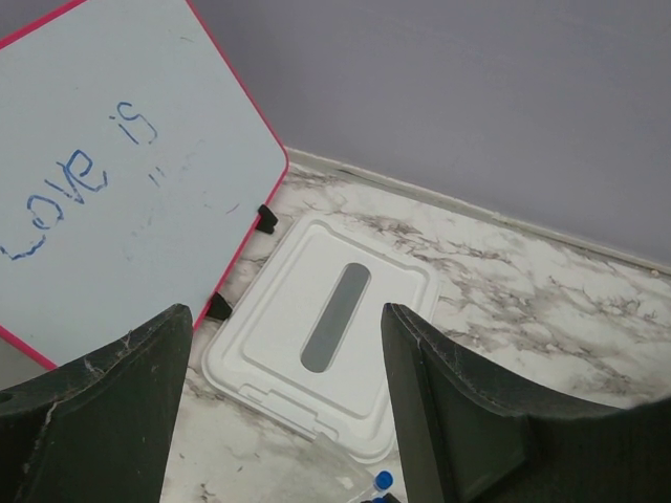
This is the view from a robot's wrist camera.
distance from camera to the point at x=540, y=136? 0.670 m from the camera.
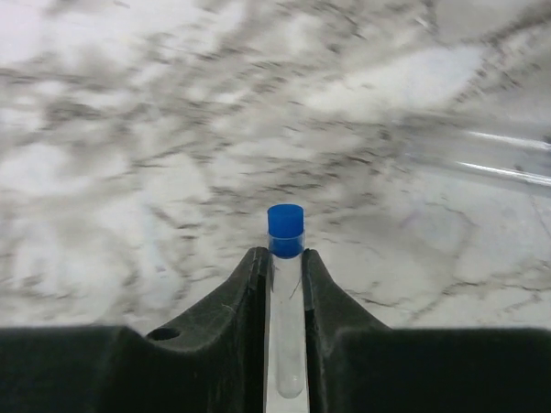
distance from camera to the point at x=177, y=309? 0.240 m from the camera.
